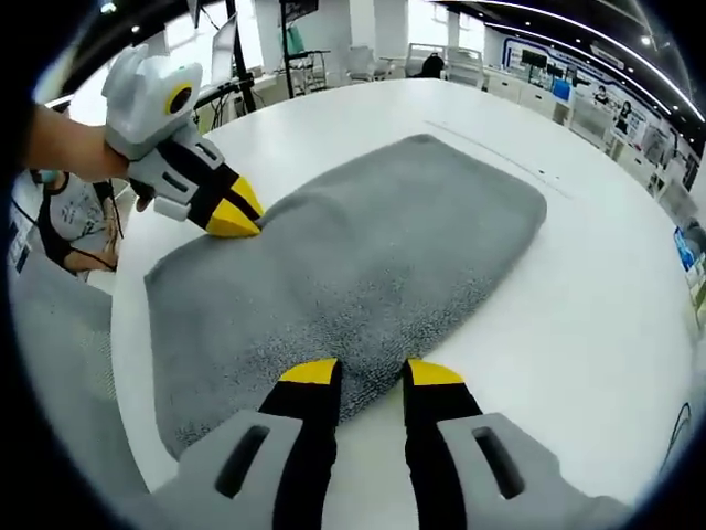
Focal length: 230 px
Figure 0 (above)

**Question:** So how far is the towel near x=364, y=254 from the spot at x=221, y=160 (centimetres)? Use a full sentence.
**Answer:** The estimated distance from the spot at x=221, y=160 to the towel near x=364, y=254 is 16.0 cm.

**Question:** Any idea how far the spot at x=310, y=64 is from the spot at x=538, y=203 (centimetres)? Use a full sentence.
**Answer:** A straight line from the spot at x=310, y=64 to the spot at x=538, y=203 would be 246.1 cm long.

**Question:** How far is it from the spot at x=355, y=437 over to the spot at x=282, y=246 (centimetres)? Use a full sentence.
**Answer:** The Euclidean distance from the spot at x=355, y=437 to the spot at x=282, y=246 measures 14.0 cm.

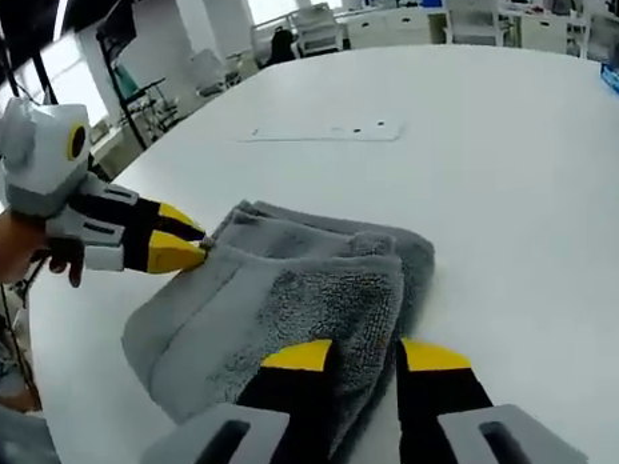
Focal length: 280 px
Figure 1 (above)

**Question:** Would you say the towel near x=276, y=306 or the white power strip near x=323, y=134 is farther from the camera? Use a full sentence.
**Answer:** As for the towel near x=276, y=306 and the white power strip near x=323, y=134, the farther away is the white power strip.

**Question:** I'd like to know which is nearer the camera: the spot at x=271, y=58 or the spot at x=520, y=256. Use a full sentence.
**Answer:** Weighing the spot at x=271, y=58 against the spot at x=520, y=256 for camera distance, the nearer is the spot at x=520, y=256.

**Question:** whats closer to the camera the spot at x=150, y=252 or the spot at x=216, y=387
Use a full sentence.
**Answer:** In the comparison between the spot at x=150, y=252 and the spot at x=216, y=387, the closer to the camera is the spot at x=216, y=387.

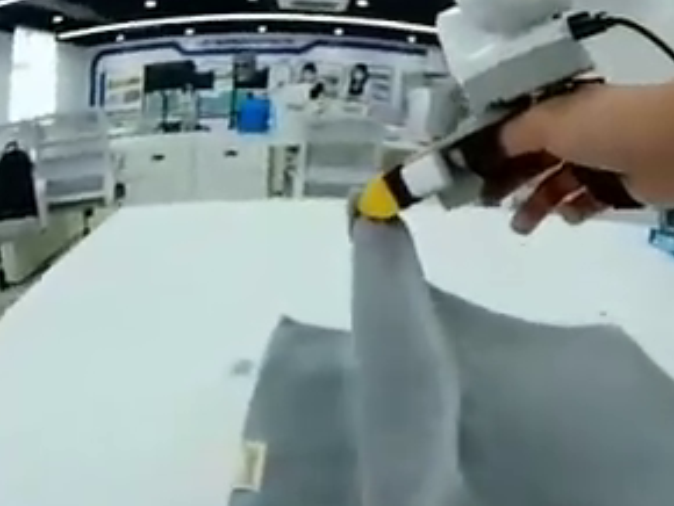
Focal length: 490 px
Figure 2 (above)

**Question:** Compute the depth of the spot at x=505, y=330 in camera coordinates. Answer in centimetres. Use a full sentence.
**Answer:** The range from the camera to the spot at x=505, y=330 is 45.9 cm.

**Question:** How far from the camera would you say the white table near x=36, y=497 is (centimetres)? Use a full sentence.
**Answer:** From the look of it, the white table near x=36, y=497 is 22.5 cm from the camera.

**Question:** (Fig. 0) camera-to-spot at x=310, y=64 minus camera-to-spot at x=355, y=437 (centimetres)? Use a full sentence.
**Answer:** Relative to the spot at x=355, y=437, the spot at x=310, y=64 is further back by 155.5 cm.

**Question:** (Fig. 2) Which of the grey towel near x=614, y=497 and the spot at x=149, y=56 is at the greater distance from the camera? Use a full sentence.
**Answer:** Of the grey towel near x=614, y=497 and the spot at x=149, y=56, the one with the larger depth is the spot at x=149, y=56.

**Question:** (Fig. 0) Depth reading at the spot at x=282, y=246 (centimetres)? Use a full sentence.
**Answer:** The estimated depth of the spot at x=282, y=246 from the camera is 17.0 cm.

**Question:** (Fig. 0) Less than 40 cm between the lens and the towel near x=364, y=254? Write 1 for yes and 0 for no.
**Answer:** 1

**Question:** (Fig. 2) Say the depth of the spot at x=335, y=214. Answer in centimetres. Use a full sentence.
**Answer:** The spot at x=335, y=214 has a depth from the camera of 92.0 cm.

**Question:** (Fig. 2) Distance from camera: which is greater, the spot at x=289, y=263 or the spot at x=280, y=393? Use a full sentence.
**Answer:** From the camera's viewpoint, the farther of the spot at x=289, y=263 and the spot at x=280, y=393 is the spot at x=289, y=263.

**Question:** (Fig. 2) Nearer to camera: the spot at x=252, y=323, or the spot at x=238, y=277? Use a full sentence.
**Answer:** Checking the spot at x=252, y=323 against the spot at x=238, y=277, the one with less depth is the spot at x=252, y=323.

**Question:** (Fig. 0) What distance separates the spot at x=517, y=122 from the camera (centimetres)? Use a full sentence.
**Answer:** The spot at x=517, y=122 appears at a camera distance of 43.8 cm.

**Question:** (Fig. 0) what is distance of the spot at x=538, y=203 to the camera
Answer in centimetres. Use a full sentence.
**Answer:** The depth of the spot at x=538, y=203 is 18.2 cm.

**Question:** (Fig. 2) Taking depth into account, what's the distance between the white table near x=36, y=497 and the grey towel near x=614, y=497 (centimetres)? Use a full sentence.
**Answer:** The 3D distance between the white table near x=36, y=497 and the grey towel near x=614, y=497 comes to 35.1 cm.

